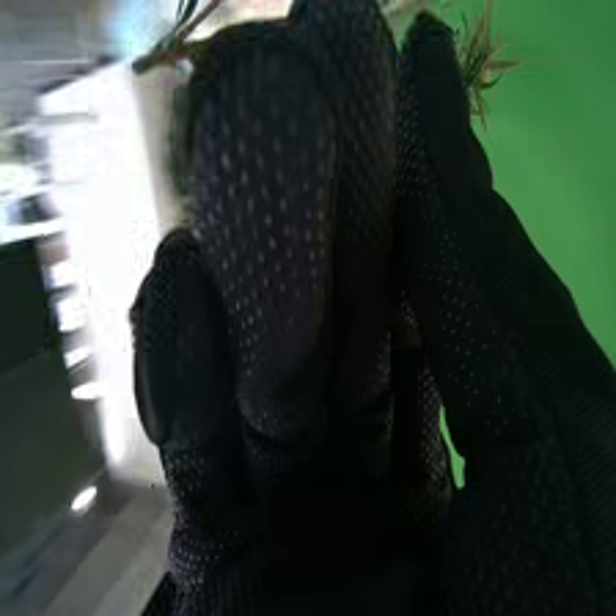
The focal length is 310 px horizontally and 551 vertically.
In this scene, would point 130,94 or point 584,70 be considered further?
point 130,94

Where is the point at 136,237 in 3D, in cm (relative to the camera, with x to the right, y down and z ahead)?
(-159.1, -35.0, 281.3)

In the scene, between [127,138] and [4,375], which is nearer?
[4,375]

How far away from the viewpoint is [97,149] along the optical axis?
9.068 feet

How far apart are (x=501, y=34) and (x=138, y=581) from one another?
3453 mm

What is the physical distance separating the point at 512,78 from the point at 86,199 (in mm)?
3320

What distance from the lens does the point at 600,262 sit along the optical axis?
3.383 ft

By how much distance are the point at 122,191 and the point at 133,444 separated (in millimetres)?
1526

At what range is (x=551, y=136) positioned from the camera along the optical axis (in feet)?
3.334

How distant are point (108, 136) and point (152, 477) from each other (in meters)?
1.964

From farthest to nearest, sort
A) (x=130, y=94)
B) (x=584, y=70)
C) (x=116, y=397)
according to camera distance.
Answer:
1. (x=116, y=397)
2. (x=130, y=94)
3. (x=584, y=70)

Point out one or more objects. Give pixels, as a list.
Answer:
- thin dried sprig (479, 61)

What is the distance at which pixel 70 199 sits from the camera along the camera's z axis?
288.6 centimetres

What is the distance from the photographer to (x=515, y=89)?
1.029m

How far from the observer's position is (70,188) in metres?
2.877

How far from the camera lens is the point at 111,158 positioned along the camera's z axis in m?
2.745

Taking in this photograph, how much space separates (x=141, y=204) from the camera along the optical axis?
2749 millimetres

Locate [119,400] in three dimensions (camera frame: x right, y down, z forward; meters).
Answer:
(-2.019, 0.558, 3.255)
